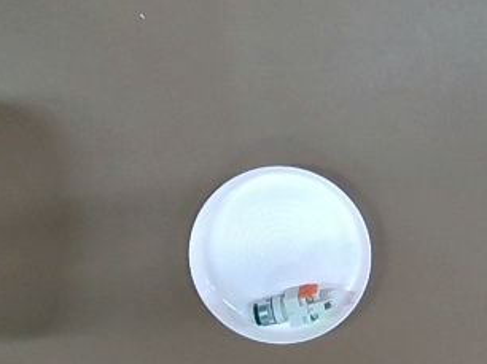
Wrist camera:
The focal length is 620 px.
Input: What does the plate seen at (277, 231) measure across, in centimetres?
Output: 18.3 centimetres, roughly.
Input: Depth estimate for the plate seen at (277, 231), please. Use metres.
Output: 0.630 metres or so.
